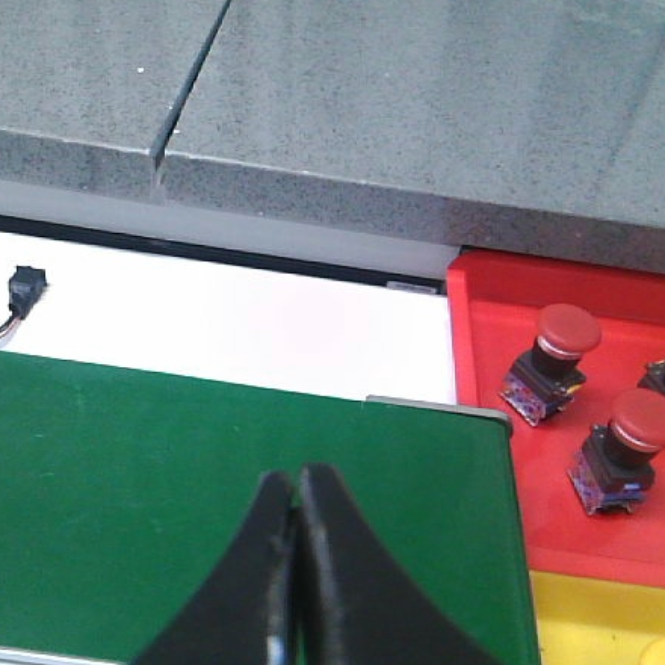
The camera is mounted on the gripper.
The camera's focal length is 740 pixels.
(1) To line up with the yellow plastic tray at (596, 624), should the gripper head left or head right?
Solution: Right
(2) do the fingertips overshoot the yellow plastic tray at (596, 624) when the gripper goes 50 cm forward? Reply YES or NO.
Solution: YES
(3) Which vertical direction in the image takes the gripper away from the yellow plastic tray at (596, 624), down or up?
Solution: Up
